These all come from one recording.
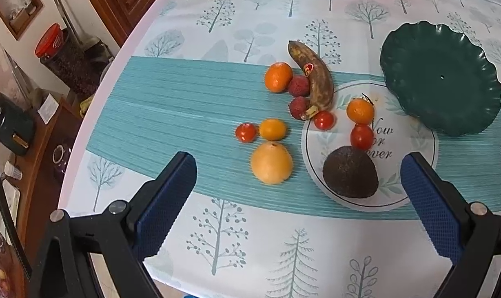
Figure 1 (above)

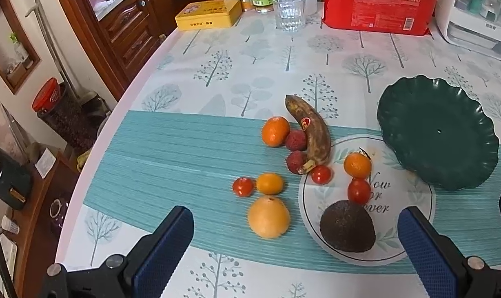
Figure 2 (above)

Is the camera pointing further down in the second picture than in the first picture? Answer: no
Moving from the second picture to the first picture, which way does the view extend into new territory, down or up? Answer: down
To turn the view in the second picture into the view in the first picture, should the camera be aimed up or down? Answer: down
